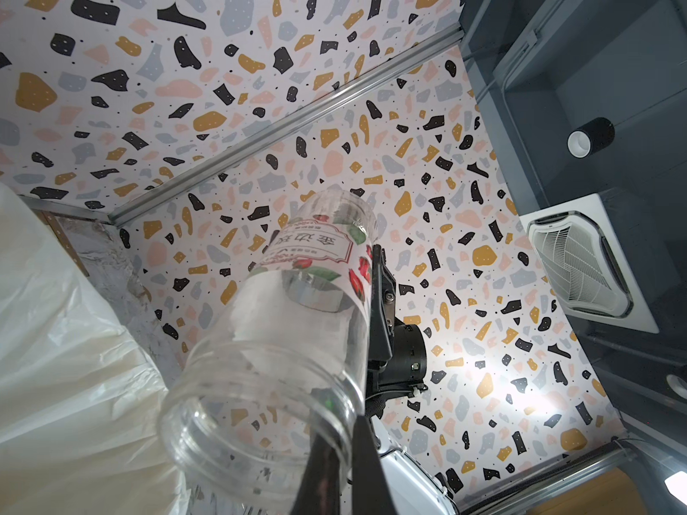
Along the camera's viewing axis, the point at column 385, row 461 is 33 cm out.
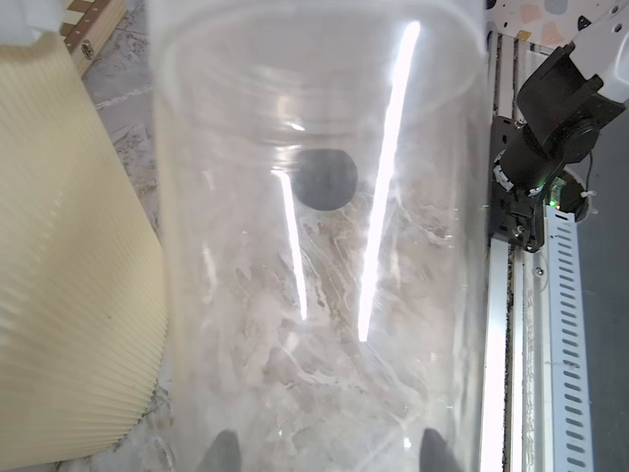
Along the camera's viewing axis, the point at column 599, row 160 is 50 cm out.
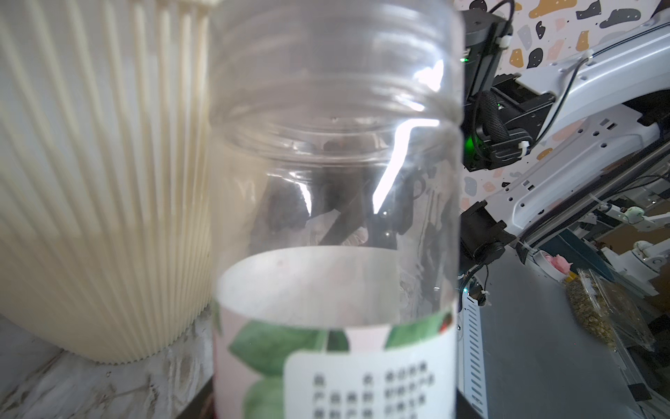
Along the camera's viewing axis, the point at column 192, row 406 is 6 cm out.
